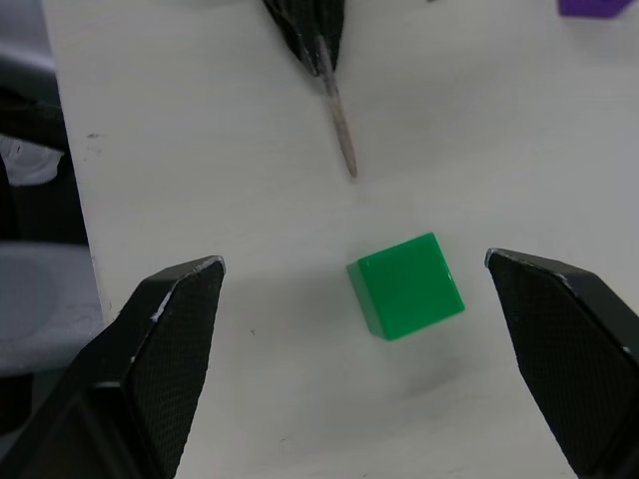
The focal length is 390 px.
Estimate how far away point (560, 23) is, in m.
0.18
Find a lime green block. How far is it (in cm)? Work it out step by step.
Pixel: (404, 286)
Endpoints: (389, 248), (420, 327)
Apparent span = √((420 − 389)² + (327 − 248)²) = 85 px
Real span ≈ 2.7 cm
Distance = focal length × real span / apparent span = 390 × 2.7 / 85 = 12.4 cm
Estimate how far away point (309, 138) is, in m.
0.16
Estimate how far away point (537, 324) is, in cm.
8.0
